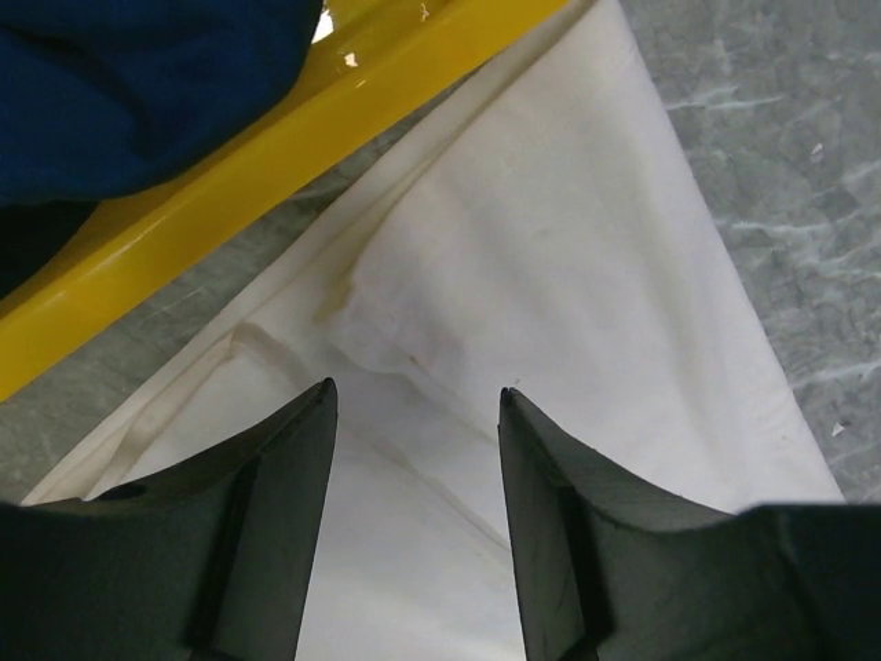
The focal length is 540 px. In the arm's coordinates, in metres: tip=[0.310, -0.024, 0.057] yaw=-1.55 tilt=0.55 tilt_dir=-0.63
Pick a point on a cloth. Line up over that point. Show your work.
Cloth: pixel (530, 247)
Where the gripper would land: (377, 329)
Error right in the image ≈ 0.057 m
Error up in the image ≈ 0.026 m
Image right, in the arm's axes = (cos(yaw), sin(yaw)) = (cos(-1.55), sin(-1.55)) = (0.021, -1.000)
Image up, in the arm's axes = (-sin(yaw), cos(yaw)) = (1.000, 0.021)
Move = error right × image right + error up × image up = 0.057 × (0.021, -1.000) + 0.026 × (1.000, 0.021) = (0.027, -0.056) m
Target = tip + move = (0.310, -0.024) + (0.027, -0.056) = (0.337, -0.080) m
Length of the move = √(0.027² + (-0.056)²) = 0.062 m
Lined up to begin with (within 0.02 m)? 0.062 ≥ 0.02, so no
